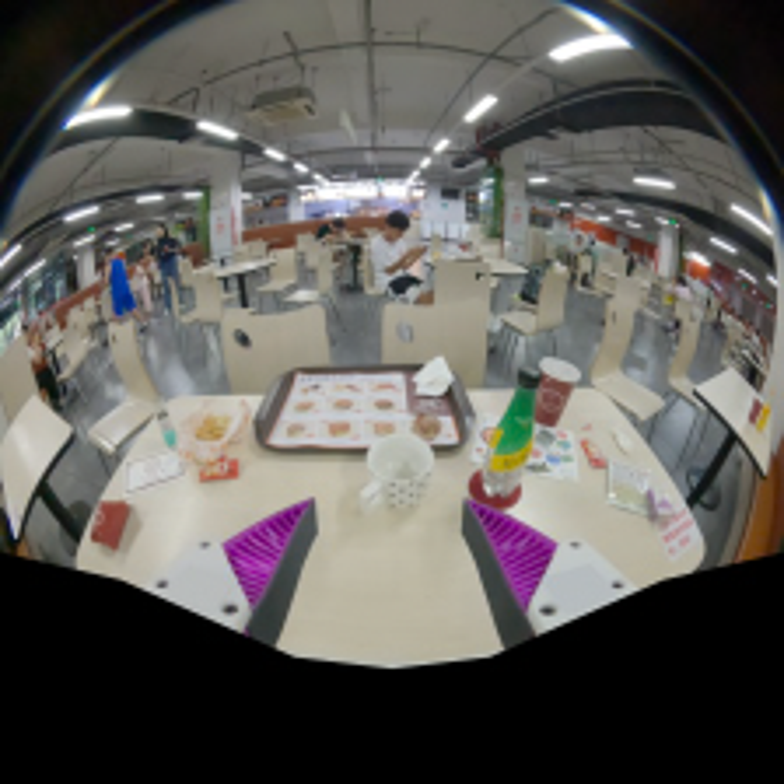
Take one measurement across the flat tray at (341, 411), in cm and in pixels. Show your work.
Physical span ≈ 43.3 cm
Edge pixels: (260, 407), (470, 407)
Span in the image = 470 - 260 = 210 px
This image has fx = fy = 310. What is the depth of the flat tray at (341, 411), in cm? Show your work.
Depth = focal length · physical span / span in the image = 310 · 43.3 / 210 = 63.9 cm
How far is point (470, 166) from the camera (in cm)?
625.5
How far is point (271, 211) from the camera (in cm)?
652.6
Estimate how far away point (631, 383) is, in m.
1.363
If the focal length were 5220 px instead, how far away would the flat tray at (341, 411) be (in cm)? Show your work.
Depth = focal length · physical span / span in the image = 5220 · 43.3 / 210 = 1076.3 cm
